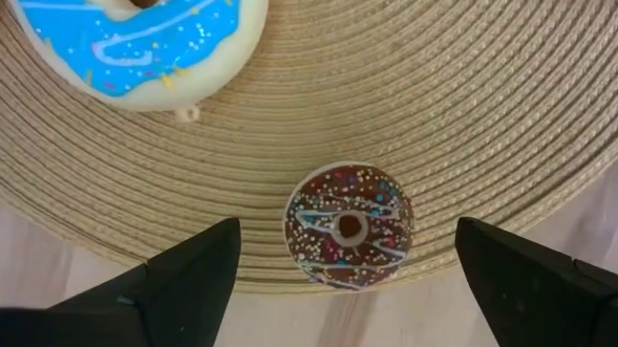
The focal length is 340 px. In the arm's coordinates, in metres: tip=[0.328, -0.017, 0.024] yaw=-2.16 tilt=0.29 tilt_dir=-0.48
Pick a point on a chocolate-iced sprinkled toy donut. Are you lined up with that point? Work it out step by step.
Chocolate-iced sprinkled toy donut: at (348, 215)
Where the gripper would land: (356, 229)
Offset right in the picture ~ -0.003 m
Offset up in the picture ~ 0.005 m
Picture right, in the arm's axes = (cos(yaw), sin(yaw)) = (cos(-2.16), sin(-2.16)) = (-0.556, -0.831)
Picture up, in the arm's axes = (-sin(yaw), cos(yaw)) = (0.831, -0.556)
Move = offset right * picture right + offset up * picture up = -0.003 * (-0.556, -0.831) + 0.005 * (0.831, -0.556) = (0.006, 0.000) m
Goal = tip + move = (0.328, -0.017) + (0.006, 0.000) = (0.334, -0.017) m
Length of the move = sqrt(0.006**2 + 0.000**2) = 0.006 m
Lined up (within 0.02 m)? 0.006 < 0.02, so yes
